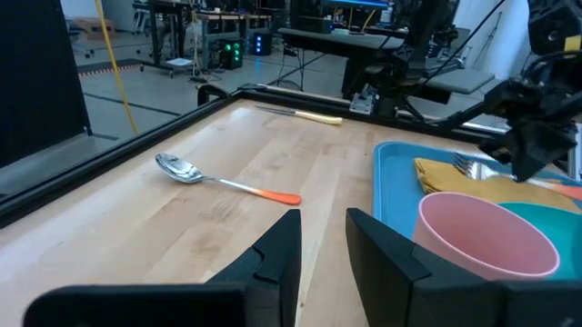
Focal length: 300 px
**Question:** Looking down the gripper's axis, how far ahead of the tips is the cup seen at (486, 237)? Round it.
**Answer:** 3 in more.

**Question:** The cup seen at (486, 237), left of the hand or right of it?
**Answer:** Right.

